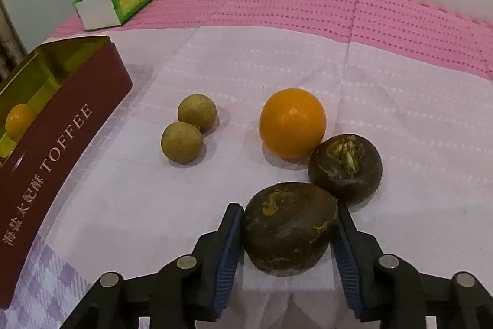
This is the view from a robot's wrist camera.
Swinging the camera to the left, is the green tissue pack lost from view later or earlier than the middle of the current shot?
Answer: Later
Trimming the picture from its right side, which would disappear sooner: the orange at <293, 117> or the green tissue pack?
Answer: The orange
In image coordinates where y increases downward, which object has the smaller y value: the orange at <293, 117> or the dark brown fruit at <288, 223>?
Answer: The orange
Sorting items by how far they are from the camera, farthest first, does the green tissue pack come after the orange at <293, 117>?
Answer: No
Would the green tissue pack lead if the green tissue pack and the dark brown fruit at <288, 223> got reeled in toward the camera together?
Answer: No
